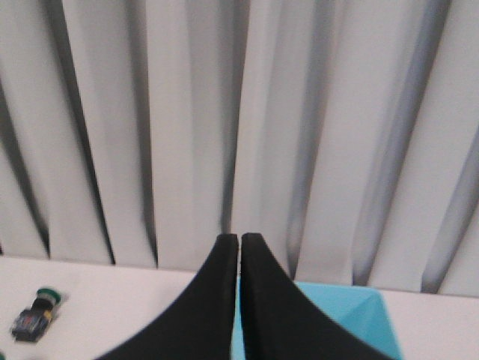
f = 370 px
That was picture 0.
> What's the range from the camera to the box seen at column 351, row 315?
20.3 inches
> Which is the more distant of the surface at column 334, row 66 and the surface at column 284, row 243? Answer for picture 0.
the surface at column 284, row 243
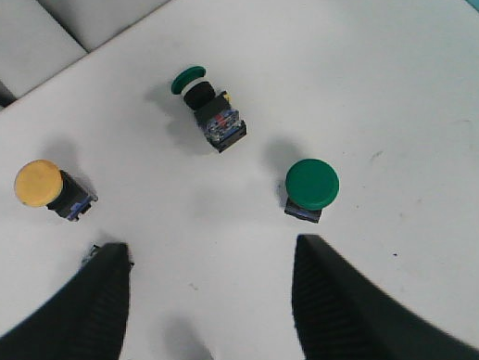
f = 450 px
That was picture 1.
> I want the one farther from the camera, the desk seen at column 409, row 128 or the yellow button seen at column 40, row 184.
the desk
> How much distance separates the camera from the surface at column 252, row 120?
16.9 inches
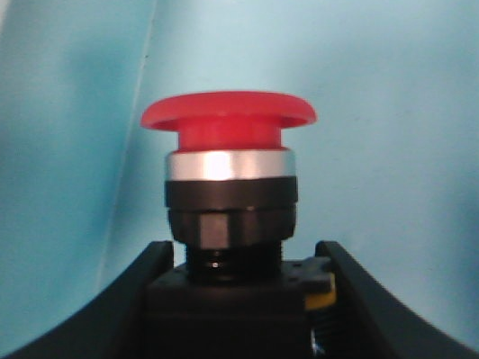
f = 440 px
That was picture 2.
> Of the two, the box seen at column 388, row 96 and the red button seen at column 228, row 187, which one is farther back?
the box
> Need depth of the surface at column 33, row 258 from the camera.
6.0 inches
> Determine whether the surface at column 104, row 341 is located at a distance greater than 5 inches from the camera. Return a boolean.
false
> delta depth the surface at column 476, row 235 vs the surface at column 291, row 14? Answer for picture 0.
4.2 inches
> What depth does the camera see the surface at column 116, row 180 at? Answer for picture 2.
8.3 inches
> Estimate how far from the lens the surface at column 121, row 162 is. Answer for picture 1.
17.0 inches
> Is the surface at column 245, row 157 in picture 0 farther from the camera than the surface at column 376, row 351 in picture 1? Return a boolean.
true
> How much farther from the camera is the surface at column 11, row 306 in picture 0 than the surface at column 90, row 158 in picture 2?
15.8 inches
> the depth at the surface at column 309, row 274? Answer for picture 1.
4.1 inches
